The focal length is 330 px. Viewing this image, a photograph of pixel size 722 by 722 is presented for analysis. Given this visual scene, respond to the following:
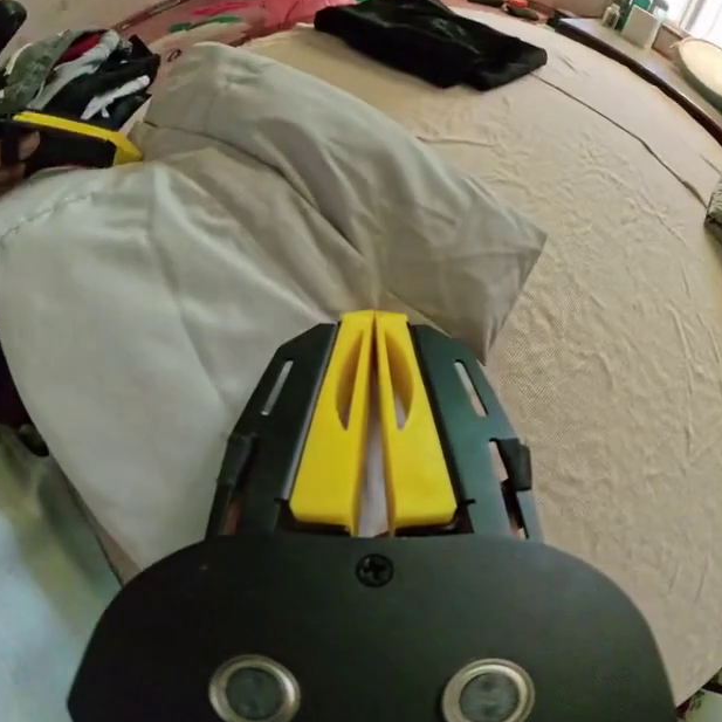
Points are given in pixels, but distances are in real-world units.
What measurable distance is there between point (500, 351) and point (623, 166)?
36.2cm

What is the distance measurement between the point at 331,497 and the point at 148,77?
75.8 centimetres

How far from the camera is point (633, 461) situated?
0.20 m

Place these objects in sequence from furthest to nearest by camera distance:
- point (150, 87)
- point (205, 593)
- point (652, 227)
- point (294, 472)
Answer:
1. point (150, 87)
2. point (652, 227)
3. point (294, 472)
4. point (205, 593)

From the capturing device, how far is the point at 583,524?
189 mm

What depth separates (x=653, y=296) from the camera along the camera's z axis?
0.795 ft

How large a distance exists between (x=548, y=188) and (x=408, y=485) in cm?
34.8

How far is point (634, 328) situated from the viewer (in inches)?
9.14

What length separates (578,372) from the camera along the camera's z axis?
0.22 m

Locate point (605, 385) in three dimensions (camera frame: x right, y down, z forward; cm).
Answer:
(19.5, 2.5, 21.8)

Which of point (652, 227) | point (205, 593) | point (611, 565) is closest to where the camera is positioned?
point (205, 593)

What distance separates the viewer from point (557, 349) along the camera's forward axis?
0.23m

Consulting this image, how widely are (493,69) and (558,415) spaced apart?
46.9 centimetres

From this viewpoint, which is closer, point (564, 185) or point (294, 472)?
point (294, 472)

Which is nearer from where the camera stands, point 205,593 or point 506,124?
point 205,593

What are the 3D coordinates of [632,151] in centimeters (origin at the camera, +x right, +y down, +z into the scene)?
(41.0, -29.8, 31.5)

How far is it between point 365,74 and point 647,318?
456 mm

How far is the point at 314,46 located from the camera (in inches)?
14.29

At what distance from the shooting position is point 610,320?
0.768 ft

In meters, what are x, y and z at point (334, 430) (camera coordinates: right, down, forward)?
(-0.007, 0.017, 0.079)

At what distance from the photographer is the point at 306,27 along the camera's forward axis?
389mm

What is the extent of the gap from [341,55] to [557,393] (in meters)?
0.53
